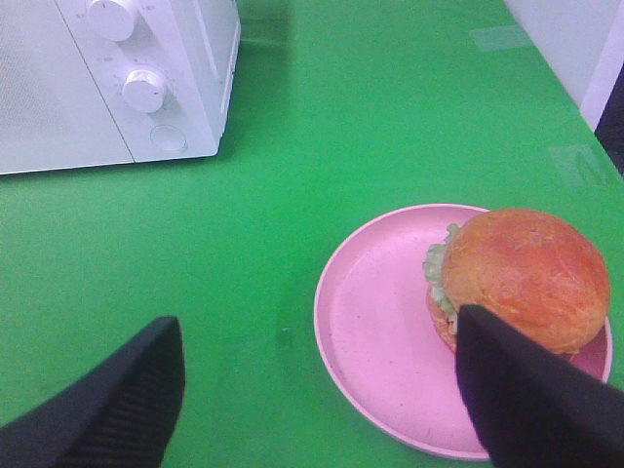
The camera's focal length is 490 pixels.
1. In gripper-forward terms, how far away is the pink round plate located at (375, 312) from the tips?
A. 0.237 m
B. 0.154 m
C. 0.559 m
D. 0.364 m
A.
2. Check whether the burger located at (522, 274) lies right of the TCP.
A. Yes
B. No
A.
3. What forward advance puts the fingertips level with the burger located at (522, 274)?
A. 0.686 m
B. 0.153 m
C. 0.324 m
B.
4. For alignment with the pink round plate located at (375, 312), what lateral step should the arm take?
A. left: 0.056 m
B. right: 0.056 m
B.
